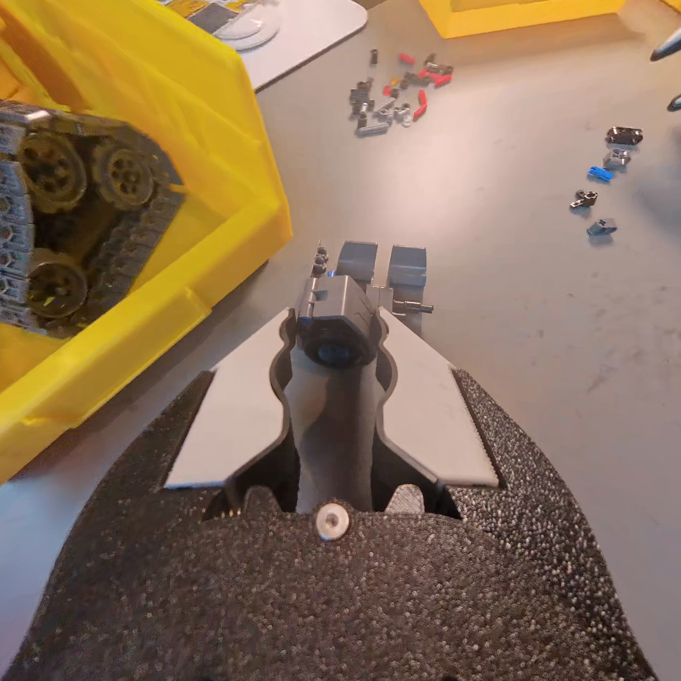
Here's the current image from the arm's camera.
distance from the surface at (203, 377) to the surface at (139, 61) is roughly 6 inches
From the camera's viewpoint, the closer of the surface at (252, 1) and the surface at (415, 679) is the surface at (415, 679).
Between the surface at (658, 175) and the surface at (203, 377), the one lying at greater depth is the surface at (658, 175).
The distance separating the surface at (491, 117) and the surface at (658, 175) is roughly 5 inches.
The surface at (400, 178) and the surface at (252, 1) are 10 inches apart.
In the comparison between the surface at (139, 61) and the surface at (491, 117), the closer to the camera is the surface at (139, 61).
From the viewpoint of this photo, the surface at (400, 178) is 9 inches away.
